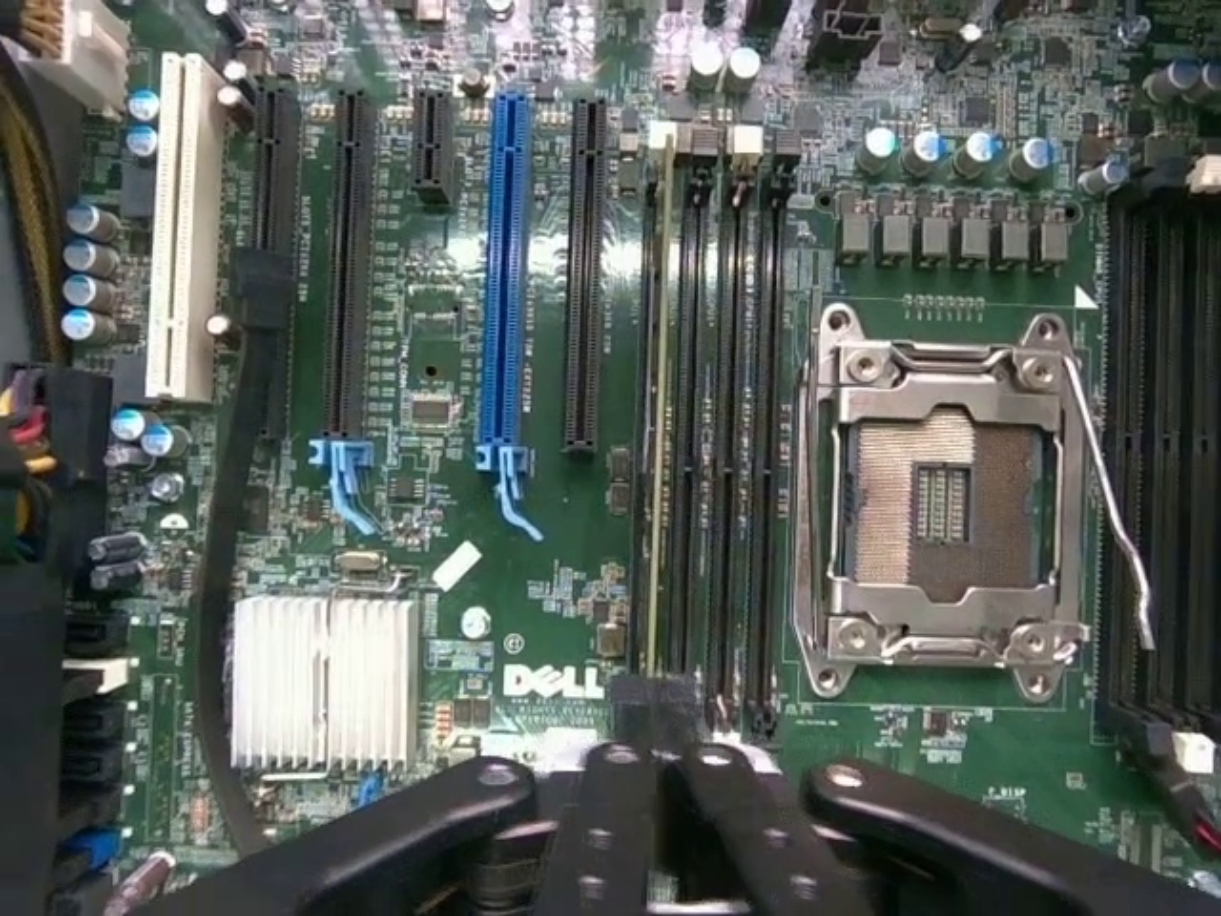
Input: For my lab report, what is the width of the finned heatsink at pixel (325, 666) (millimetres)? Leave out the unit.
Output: 44
